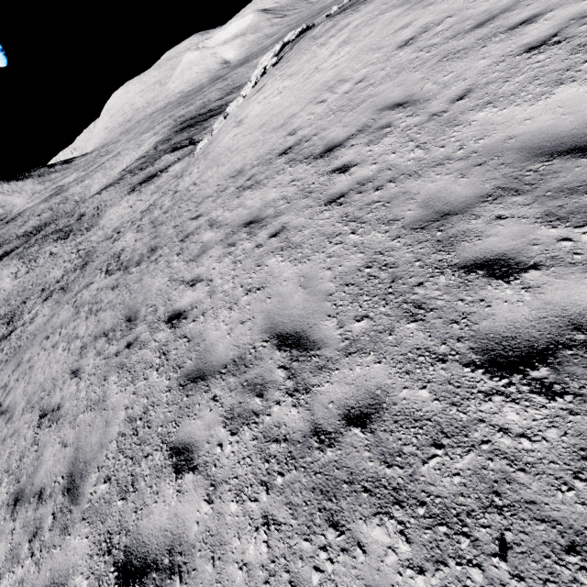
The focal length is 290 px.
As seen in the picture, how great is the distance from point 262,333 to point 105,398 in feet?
12.5

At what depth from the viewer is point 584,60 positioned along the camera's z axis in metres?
4.15

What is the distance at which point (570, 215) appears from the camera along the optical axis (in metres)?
2.91

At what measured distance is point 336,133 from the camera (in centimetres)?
735

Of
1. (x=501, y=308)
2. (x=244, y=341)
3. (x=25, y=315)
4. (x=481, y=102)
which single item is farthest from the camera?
(x=25, y=315)

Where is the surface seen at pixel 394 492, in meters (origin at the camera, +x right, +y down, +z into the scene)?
(0.76, 1.49, 2.20)

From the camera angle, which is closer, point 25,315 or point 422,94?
point 422,94

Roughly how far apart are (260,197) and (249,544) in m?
6.98

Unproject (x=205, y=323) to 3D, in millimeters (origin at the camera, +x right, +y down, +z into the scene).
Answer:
(-1602, 545, 5367)

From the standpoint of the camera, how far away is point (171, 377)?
15.9ft

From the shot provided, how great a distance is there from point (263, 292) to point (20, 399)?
9356 mm

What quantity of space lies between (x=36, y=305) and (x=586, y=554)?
3013 centimetres

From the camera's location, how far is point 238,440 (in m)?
3.29

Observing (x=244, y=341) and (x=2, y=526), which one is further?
(x=2, y=526)

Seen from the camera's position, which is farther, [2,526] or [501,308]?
[2,526]

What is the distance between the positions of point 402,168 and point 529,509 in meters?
4.81

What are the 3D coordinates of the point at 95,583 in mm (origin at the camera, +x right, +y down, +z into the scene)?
(-2098, 3081, 3115)

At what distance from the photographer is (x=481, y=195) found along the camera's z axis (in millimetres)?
3703

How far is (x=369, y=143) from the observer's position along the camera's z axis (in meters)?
6.16

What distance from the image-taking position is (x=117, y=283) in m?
11.0

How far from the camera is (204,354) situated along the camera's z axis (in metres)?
4.74

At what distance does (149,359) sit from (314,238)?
3.90 meters

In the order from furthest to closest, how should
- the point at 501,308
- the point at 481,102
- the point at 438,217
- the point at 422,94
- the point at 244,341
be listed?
the point at 422,94, the point at 481,102, the point at 244,341, the point at 438,217, the point at 501,308
